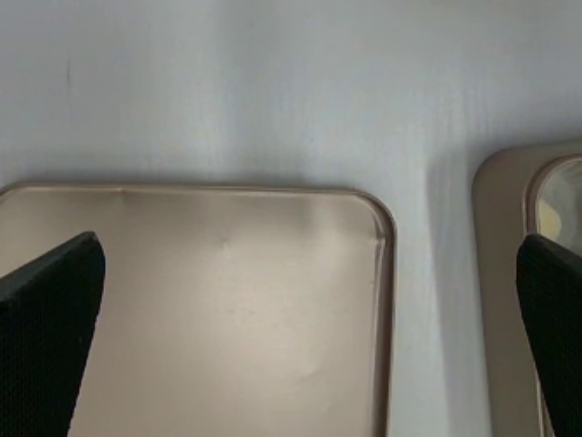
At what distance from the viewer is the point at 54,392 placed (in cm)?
12.6

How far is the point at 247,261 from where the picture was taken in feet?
1.042

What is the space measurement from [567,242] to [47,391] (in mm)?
271

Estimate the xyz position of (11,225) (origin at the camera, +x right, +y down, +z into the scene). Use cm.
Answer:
(-12.1, 0.3, 29.9)

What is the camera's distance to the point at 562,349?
4.86 inches

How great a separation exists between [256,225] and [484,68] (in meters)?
0.134

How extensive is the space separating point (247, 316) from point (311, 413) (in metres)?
0.058

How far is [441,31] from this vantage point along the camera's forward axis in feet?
1.043

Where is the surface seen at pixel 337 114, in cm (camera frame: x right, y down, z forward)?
(2.2, -4.9, 31.5)

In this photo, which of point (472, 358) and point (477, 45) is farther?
point (472, 358)

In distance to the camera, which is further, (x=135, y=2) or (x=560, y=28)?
(x=560, y=28)

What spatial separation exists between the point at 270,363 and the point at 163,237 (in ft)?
0.256

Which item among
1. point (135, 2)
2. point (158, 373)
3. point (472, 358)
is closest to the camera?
point (135, 2)

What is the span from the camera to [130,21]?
29.5cm

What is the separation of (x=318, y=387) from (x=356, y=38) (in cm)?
16.7

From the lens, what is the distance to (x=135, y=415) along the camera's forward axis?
12.56 inches

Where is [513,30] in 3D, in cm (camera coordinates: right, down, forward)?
(11.0, -9.3, 32.3)

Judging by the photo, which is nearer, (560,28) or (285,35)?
(285,35)

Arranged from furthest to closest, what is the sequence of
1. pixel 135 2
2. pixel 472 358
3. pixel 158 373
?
pixel 472 358 → pixel 158 373 → pixel 135 2

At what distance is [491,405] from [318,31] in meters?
0.205

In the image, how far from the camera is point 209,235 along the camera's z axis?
12.33 inches

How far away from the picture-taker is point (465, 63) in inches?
12.67

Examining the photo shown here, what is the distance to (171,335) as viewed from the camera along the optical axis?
317 mm
